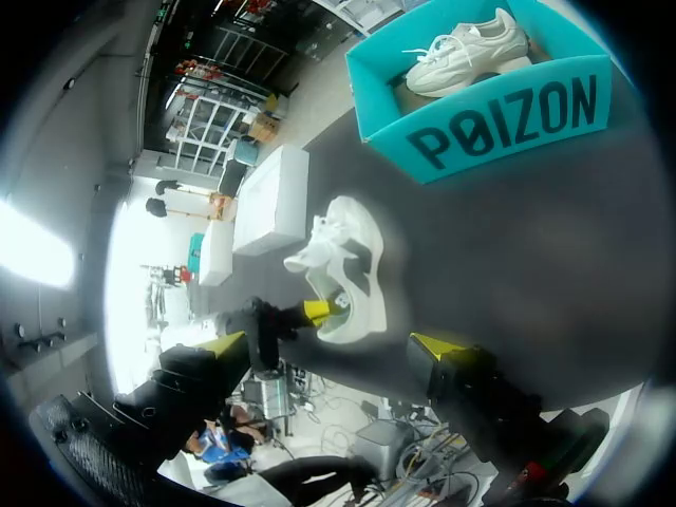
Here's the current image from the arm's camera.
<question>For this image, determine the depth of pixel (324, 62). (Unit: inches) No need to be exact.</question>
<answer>Around 90 inches.</answer>
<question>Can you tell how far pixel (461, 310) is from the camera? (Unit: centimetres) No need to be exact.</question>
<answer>I'd estimate 29 centimetres.</answer>
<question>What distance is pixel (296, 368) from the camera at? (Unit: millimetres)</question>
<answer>I'd say 1801 millimetres.</answer>
